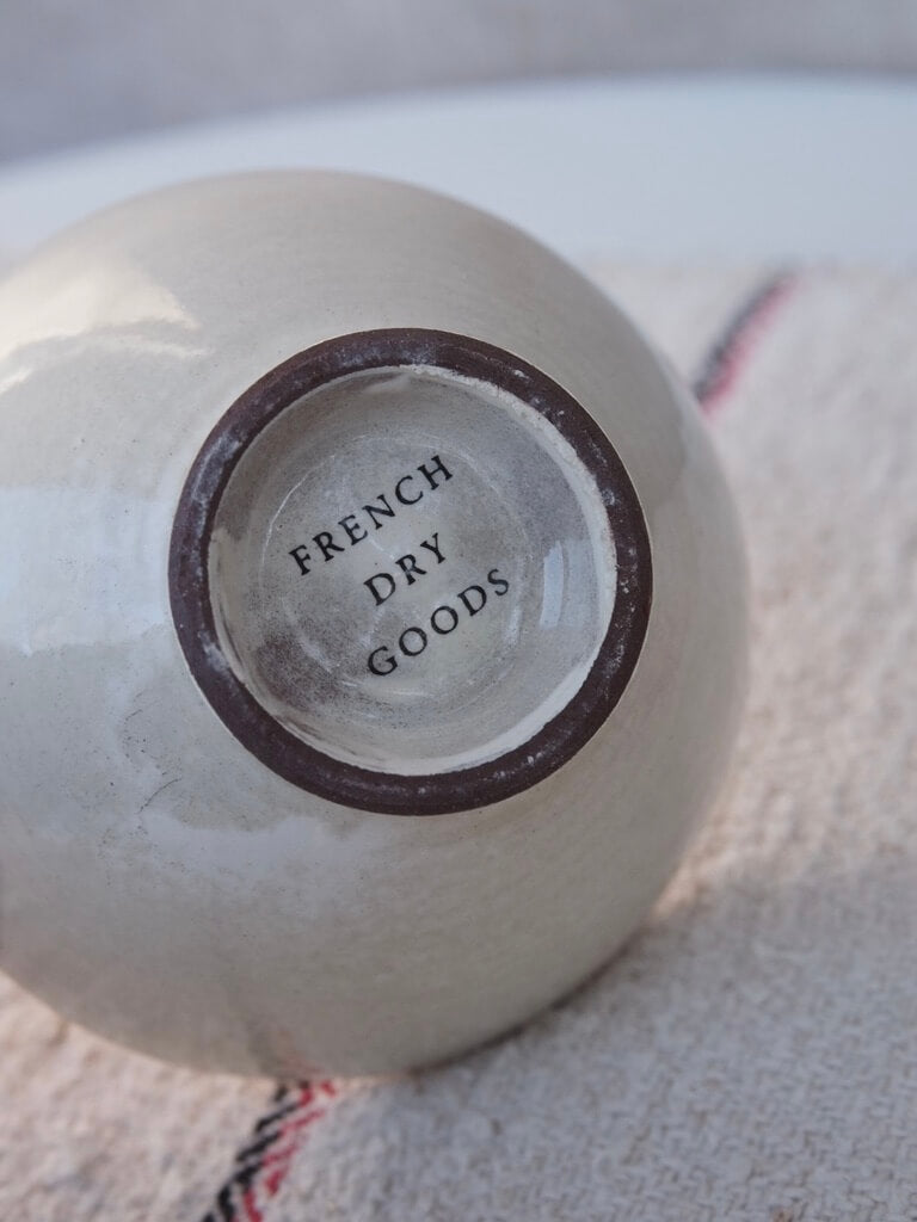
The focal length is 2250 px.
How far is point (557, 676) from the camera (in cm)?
27.6
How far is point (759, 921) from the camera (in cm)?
34.0
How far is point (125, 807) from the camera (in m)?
0.271
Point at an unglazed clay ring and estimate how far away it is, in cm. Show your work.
Position in the image: (435, 597)
Opposite edges: (291, 358), (529, 783)
Apparent size = √((529 - 291)² + (783 - 358)²) = 487 px
Physical size ≈ 6.0 cm
Depth = focal length × physical size / apparent size = 2250 × 6.0 / 487 = 27.7 cm
